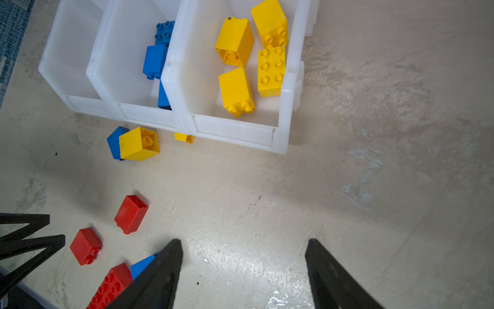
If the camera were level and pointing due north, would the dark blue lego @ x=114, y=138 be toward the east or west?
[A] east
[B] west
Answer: B
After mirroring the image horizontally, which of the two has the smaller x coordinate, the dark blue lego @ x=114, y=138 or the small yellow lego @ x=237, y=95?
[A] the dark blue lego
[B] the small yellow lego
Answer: B
